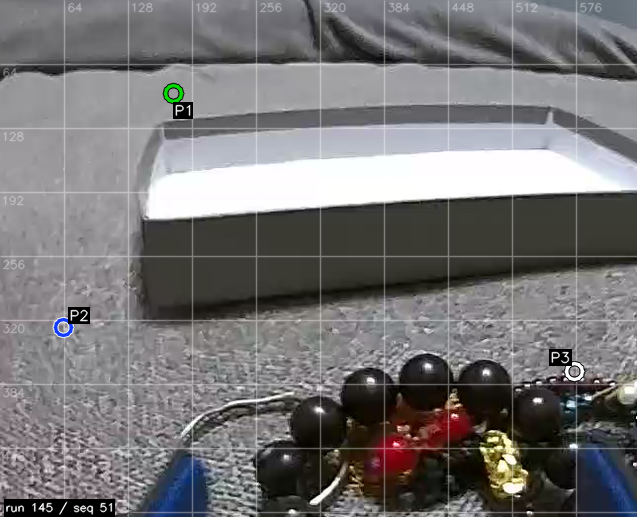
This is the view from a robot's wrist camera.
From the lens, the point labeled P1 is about 65cm away.
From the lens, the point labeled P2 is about 23cm away.
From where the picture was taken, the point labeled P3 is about 19cm away.
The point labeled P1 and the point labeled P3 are 56cm apart.
